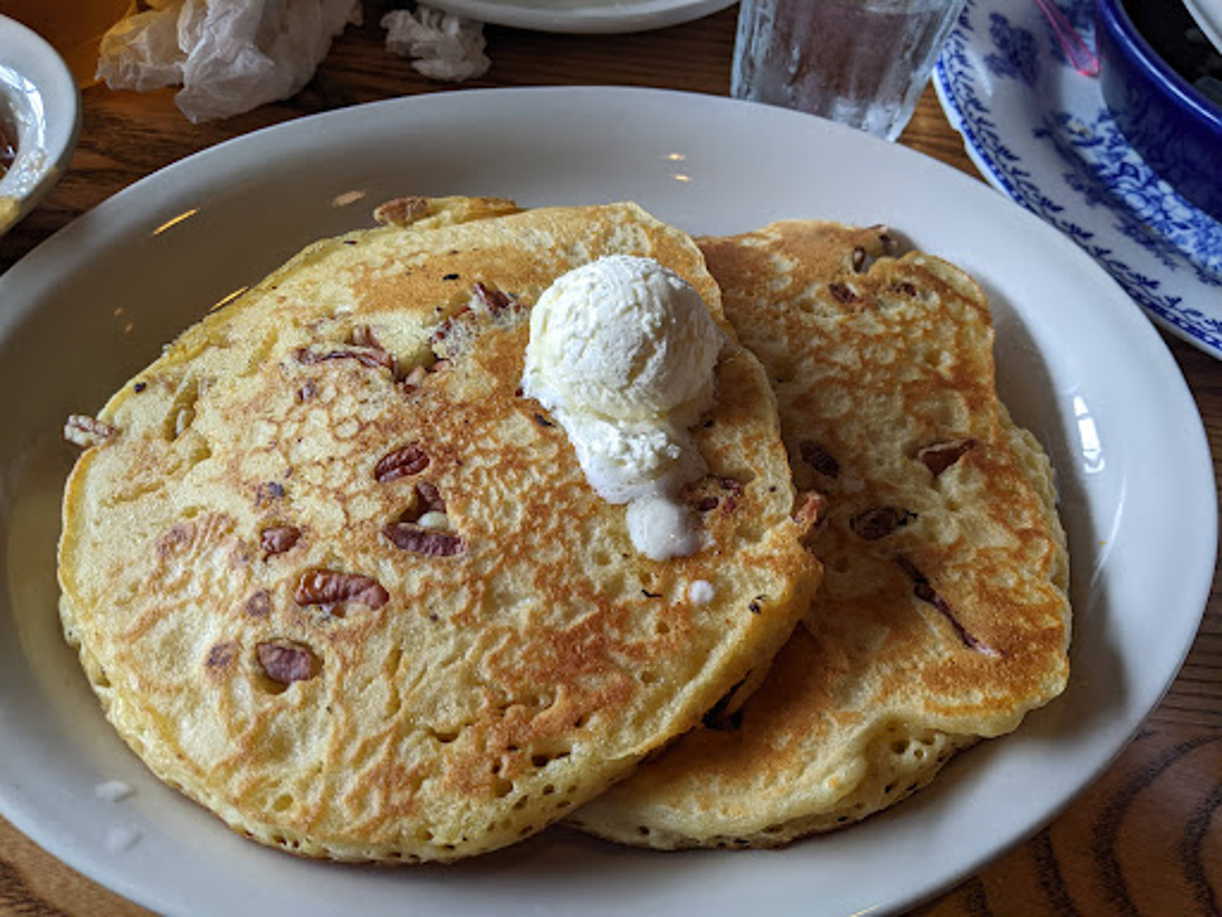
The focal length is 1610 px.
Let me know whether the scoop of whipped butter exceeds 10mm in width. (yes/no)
yes
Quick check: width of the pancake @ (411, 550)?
roughly 153mm
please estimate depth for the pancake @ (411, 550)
Estimated at 334mm.
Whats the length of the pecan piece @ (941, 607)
28mm or so.
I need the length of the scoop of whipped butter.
around 66mm
